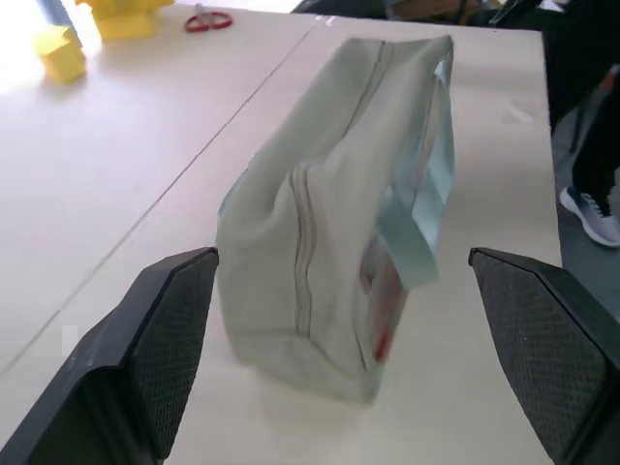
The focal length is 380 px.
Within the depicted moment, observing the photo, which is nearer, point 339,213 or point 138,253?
point 339,213

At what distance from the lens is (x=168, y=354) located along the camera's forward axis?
2.78 inches

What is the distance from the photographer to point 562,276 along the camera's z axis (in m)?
0.07

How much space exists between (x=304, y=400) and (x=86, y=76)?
645mm

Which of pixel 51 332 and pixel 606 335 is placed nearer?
pixel 606 335

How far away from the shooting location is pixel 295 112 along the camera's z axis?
22.7 centimetres

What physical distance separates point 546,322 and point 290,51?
66.6cm

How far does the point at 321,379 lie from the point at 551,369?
0.18 meters

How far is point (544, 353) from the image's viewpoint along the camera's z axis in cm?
7.1

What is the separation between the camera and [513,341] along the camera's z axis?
82 mm

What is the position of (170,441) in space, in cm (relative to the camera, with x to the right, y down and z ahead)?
(-2.7, 3.9, 7.1)

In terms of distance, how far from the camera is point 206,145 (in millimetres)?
472

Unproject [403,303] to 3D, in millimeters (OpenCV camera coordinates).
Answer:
(69, 53, 286)

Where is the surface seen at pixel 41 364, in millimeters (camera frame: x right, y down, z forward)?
(-209, 101, 290)

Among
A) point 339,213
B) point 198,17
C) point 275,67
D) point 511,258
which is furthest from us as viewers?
point 198,17

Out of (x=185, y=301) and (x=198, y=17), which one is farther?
(x=198, y=17)

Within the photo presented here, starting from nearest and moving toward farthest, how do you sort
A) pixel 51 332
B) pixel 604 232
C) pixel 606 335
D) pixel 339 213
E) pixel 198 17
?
1. pixel 606 335
2. pixel 339 213
3. pixel 51 332
4. pixel 198 17
5. pixel 604 232

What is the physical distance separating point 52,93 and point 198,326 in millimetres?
676

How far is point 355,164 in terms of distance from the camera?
6.87 inches

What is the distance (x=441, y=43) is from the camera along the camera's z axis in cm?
24.0

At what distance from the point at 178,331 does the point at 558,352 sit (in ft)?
0.23

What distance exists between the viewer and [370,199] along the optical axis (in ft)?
0.55

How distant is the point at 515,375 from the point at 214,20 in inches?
33.45
